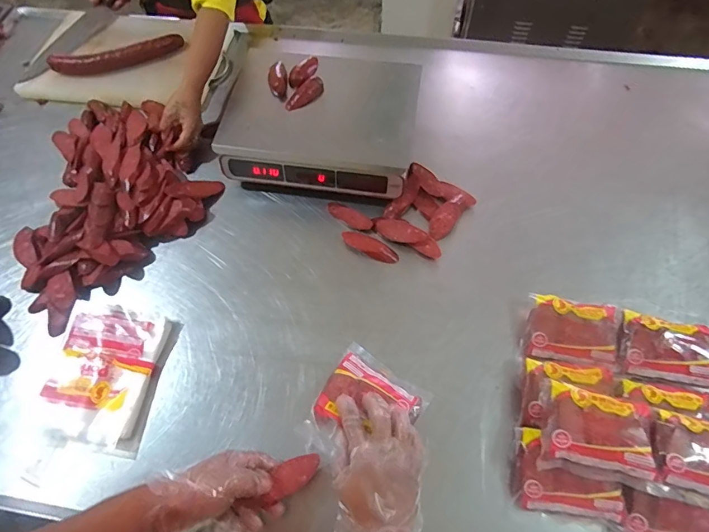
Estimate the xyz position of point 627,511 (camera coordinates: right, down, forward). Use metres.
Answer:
(0.356, 0.320, 0.554)

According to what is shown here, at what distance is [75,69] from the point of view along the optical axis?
964mm

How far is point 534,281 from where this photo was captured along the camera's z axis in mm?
732

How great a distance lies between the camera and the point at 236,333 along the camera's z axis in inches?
28.11

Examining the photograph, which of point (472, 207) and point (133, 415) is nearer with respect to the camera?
point (133, 415)

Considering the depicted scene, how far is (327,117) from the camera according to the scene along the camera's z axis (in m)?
0.787

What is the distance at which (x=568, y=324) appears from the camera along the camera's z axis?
2.137 feet

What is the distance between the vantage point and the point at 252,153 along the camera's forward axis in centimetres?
77.8

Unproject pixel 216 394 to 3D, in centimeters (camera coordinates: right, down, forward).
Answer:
(-21.5, 20.1, 66.2)

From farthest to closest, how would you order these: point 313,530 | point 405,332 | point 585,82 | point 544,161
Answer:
point 585,82, point 544,161, point 405,332, point 313,530

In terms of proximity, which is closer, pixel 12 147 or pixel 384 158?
pixel 384 158

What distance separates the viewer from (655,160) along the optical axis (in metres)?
0.824

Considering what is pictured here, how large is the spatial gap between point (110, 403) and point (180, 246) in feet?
0.953

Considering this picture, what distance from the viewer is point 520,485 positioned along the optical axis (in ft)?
1.879

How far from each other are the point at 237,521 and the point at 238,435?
0.425 ft

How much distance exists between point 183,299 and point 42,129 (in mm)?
574

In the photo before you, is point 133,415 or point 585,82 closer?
point 133,415

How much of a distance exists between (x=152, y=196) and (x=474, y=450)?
0.686m

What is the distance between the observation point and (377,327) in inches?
27.71

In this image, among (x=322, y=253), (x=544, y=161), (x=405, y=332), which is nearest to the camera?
(x=405, y=332)

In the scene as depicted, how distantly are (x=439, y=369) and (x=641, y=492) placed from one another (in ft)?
0.967

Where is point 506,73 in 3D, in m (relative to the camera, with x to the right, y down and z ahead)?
(0.346, -0.440, 0.970)

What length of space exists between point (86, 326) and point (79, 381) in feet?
0.287
